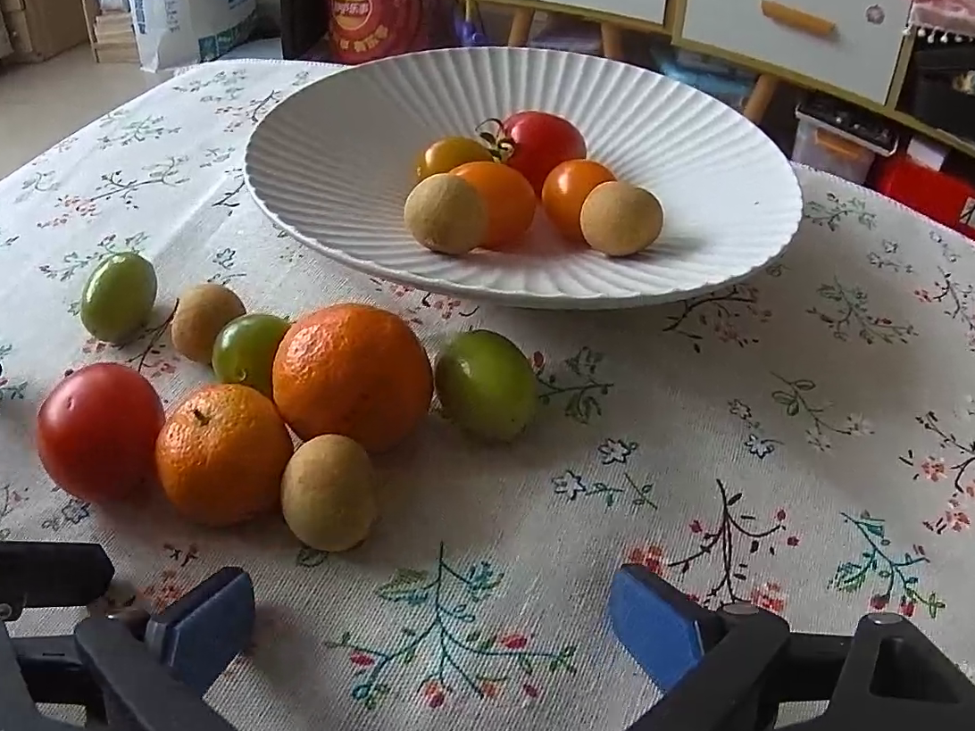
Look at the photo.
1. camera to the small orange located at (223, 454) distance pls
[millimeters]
151 mm.
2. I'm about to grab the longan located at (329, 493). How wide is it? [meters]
0.023 m.
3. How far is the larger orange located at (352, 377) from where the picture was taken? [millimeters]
159 mm.
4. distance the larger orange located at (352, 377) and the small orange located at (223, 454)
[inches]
1.4 in.
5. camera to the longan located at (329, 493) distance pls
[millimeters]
149 mm.
